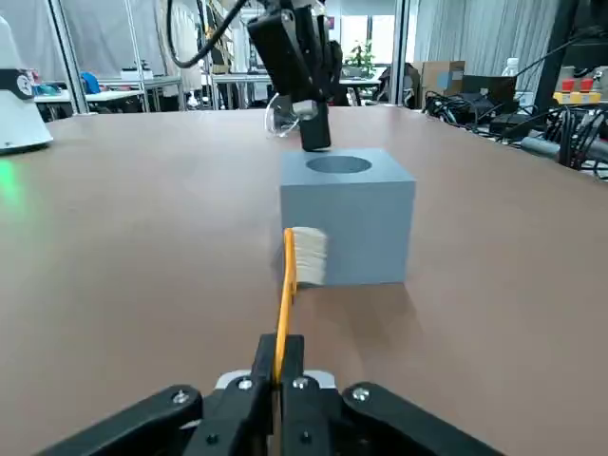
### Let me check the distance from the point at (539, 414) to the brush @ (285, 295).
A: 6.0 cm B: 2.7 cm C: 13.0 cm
C

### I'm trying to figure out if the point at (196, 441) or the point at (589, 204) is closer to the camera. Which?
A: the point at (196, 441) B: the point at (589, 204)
A

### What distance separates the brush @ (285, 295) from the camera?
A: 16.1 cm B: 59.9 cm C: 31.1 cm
A

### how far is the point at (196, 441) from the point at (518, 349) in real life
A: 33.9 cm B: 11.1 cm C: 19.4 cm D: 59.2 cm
C

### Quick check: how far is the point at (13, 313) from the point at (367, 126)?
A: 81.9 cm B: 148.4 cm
A

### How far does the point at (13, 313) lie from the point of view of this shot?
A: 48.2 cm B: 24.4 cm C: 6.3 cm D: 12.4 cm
B

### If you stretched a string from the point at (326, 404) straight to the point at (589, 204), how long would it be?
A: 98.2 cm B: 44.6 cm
B

